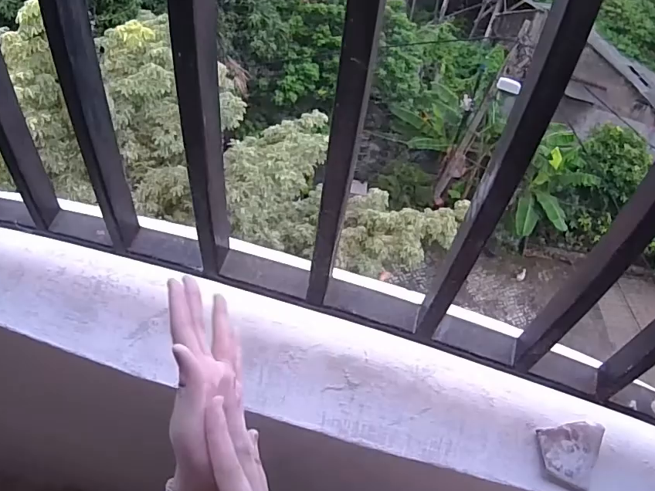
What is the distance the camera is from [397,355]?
1.739ft

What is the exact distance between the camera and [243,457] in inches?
11.17

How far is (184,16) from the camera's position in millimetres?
269

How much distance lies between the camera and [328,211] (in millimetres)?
370

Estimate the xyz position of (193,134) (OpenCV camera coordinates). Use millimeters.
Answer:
(-99, -86, 344)

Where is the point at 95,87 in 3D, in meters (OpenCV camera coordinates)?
(-0.190, -0.139, 0.351)

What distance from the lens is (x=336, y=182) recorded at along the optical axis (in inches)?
13.60

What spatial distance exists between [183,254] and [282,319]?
13.6 centimetres

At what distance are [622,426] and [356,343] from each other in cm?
37.7

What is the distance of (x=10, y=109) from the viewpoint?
37.9 centimetres

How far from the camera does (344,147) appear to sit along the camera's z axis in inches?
12.63

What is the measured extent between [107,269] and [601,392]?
0.607m

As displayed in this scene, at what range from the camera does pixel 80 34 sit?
0.309 metres

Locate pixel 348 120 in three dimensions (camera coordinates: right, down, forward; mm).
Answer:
(14, -81, 301)

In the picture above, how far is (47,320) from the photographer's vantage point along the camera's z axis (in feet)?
1.617

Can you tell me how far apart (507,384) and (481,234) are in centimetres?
27.2
